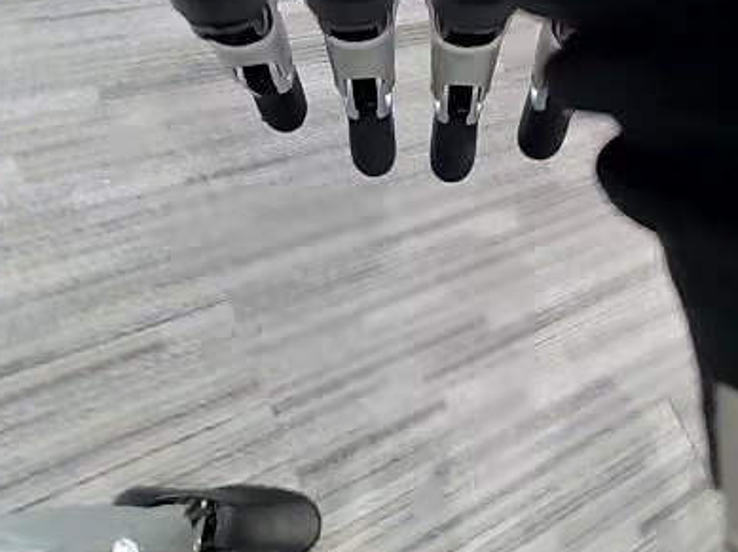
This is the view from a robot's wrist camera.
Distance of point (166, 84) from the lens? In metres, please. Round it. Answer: 0.61m
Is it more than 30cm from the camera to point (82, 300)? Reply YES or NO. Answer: YES
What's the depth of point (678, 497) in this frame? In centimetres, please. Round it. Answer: 63cm
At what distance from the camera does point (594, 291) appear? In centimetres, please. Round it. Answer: 67cm
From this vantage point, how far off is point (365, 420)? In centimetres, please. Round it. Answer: 58cm
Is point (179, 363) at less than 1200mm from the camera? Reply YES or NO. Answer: YES
